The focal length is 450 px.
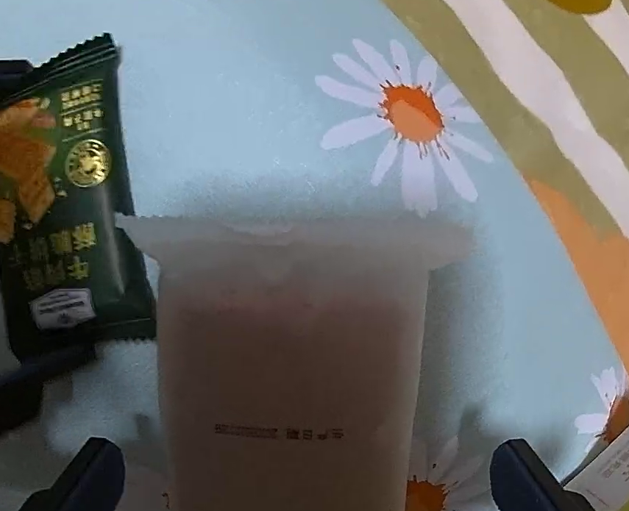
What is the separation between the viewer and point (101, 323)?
0.378 feet

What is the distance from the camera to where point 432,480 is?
0.122m

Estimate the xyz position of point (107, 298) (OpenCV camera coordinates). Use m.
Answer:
(-0.057, 0.010, 0.114)

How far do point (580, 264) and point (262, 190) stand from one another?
0.874 ft

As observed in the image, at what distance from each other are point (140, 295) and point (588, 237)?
0.312 meters

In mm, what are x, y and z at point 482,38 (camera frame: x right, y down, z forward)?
(124, -165, 294)

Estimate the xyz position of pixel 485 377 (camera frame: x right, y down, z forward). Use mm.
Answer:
(50, 34, 121)

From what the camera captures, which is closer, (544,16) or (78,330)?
(78,330)

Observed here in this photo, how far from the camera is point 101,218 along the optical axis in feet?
0.374

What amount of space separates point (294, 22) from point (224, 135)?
4.0cm

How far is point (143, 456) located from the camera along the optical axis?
0.116m

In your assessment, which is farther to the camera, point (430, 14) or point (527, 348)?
point (430, 14)

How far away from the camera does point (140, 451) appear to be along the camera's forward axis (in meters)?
0.116

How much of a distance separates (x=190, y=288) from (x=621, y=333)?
316 millimetres

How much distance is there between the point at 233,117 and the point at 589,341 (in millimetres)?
130

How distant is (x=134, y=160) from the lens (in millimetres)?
118

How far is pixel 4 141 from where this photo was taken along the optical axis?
0.369 feet

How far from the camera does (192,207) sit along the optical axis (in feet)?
0.391

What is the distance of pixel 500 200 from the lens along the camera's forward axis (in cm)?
12.3

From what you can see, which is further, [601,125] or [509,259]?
[601,125]
